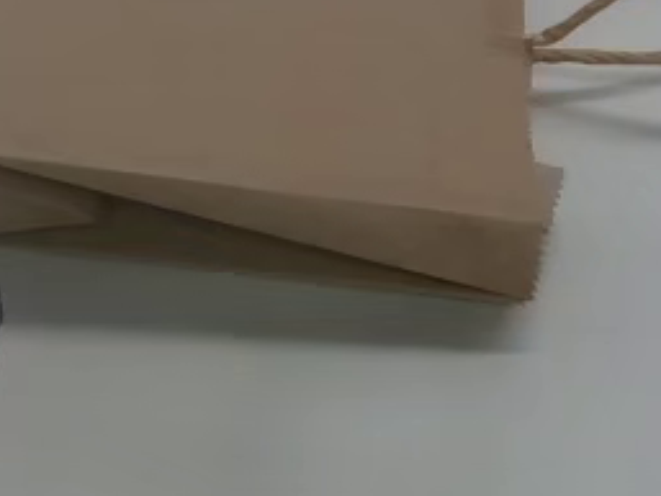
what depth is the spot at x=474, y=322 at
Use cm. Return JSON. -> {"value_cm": 22.6}
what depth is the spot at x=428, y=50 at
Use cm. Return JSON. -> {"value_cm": 23.9}
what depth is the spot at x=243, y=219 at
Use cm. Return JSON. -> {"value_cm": 21.4}
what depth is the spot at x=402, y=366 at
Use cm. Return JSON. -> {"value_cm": 22.1}
